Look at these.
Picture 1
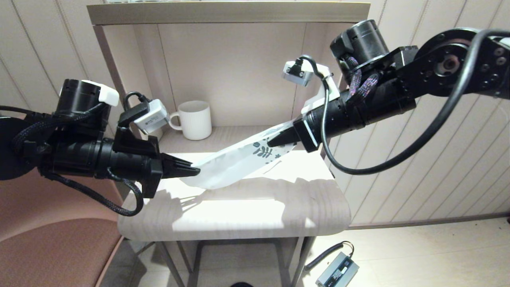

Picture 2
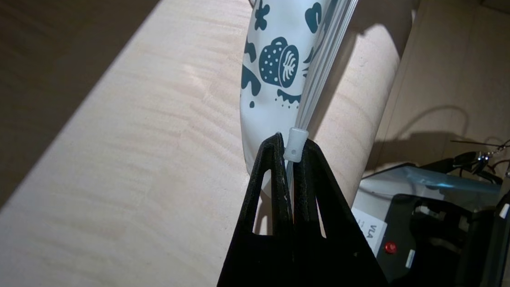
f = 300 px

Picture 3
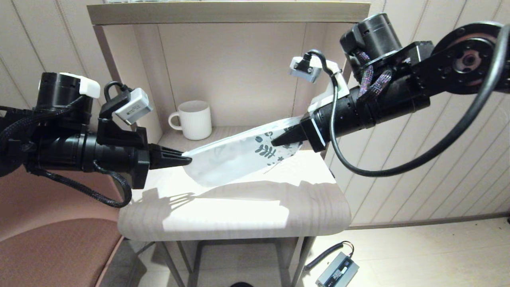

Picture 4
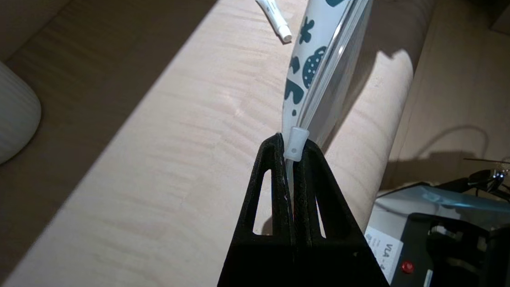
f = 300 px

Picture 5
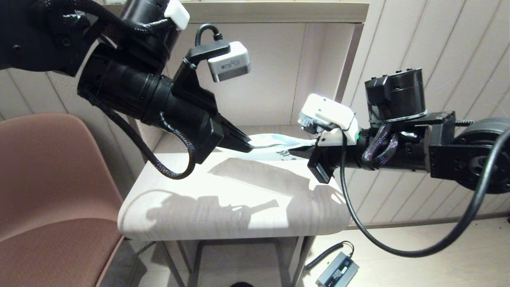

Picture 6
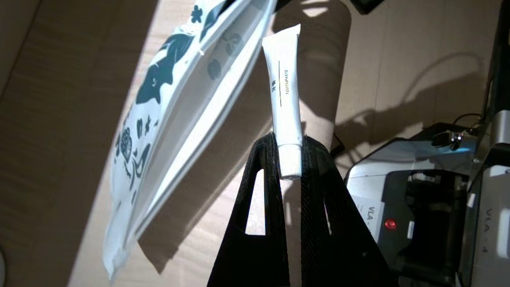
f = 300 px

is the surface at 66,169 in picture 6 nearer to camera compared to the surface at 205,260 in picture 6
no
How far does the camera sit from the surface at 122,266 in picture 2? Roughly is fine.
approximately 183 millimeters
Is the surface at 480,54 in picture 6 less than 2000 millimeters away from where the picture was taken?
yes
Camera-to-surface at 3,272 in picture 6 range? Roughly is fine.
approximately 282 millimeters
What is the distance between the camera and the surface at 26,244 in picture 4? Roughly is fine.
approximately 214 millimeters
